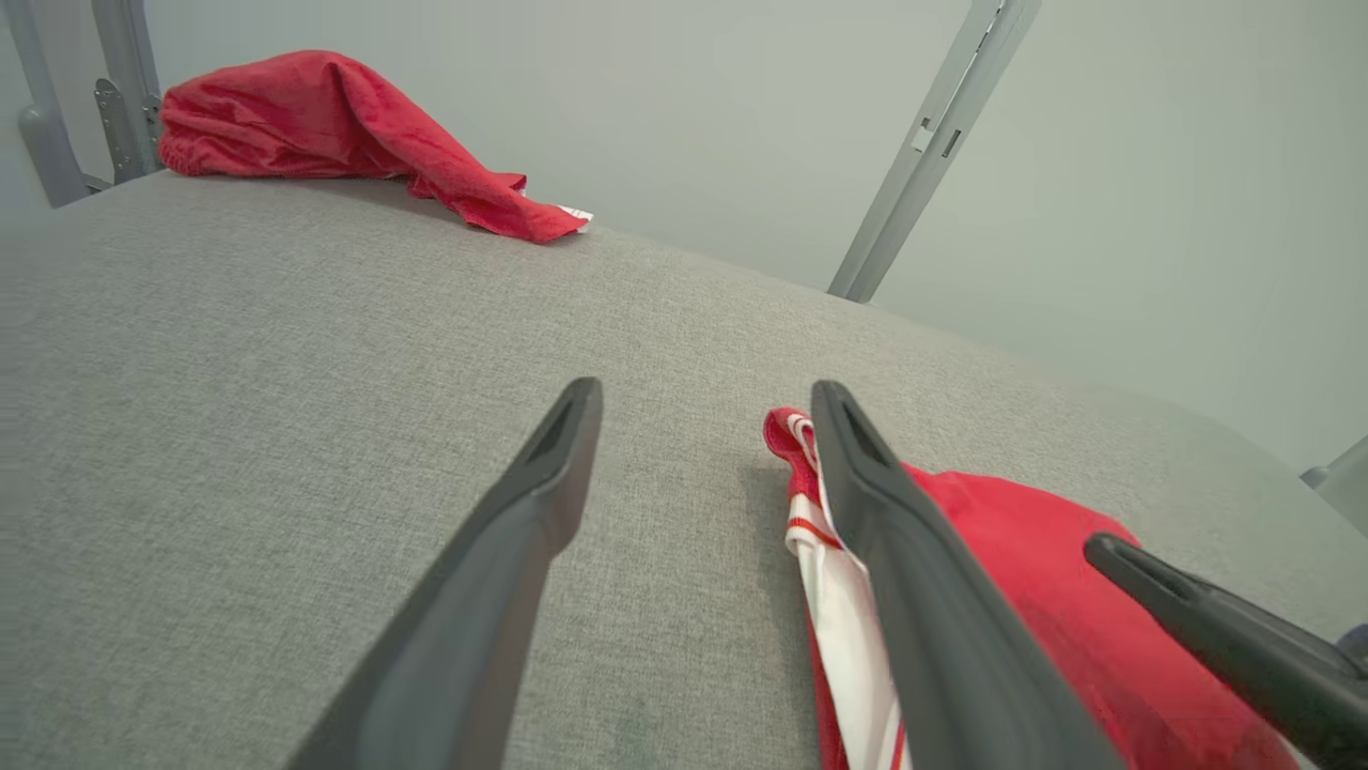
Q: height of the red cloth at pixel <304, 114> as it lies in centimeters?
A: 7.6 cm
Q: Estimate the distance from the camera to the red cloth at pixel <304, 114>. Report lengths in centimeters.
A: 31.3 cm
